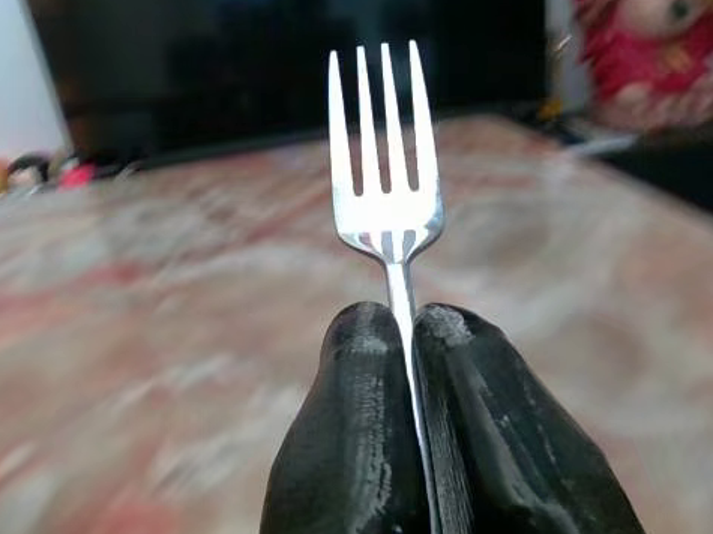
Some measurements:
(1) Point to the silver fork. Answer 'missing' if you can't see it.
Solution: x=388, y=215
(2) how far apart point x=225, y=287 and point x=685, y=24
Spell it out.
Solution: One hundred twenty-six centimetres
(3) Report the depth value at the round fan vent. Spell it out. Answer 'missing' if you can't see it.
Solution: missing
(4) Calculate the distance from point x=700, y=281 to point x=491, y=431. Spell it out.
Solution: Thirty-three centimetres
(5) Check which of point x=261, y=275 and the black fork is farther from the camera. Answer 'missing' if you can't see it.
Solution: missing
